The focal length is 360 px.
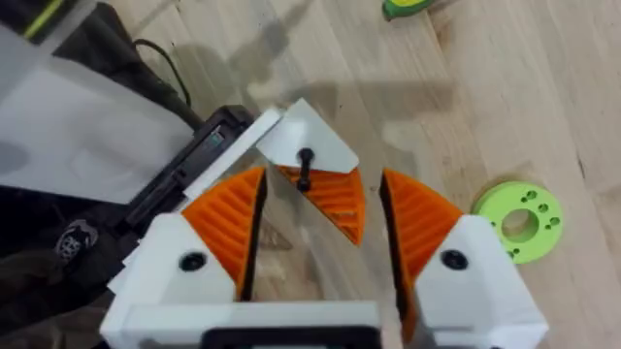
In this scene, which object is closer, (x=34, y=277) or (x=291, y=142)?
(x=291, y=142)

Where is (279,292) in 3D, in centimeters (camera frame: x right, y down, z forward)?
(-4.2, 14.8, 42.6)

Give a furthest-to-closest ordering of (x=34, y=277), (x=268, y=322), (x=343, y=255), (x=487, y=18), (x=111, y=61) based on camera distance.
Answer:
(x=34, y=277) > (x=343, y=255) > (x=487, y=18) > (x=111, y=61) > (x=268, y=322)

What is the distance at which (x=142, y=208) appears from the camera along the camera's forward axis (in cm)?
20.3

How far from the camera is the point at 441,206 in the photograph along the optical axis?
142mm

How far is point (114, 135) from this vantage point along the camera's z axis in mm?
160

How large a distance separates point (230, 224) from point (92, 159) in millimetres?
78

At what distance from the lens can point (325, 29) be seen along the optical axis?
35.9cm

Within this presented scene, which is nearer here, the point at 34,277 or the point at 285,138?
the point at 285,138

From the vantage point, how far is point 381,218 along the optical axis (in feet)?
1.306

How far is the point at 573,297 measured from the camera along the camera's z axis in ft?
1.329

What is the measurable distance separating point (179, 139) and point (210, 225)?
0.075 metres

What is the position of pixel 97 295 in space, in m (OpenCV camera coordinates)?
(-0.865, 0.502, 1.410)

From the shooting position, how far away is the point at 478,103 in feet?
1.201

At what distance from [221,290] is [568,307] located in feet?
1.501

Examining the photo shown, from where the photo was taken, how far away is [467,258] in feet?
0.382

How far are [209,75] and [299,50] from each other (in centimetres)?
9.9
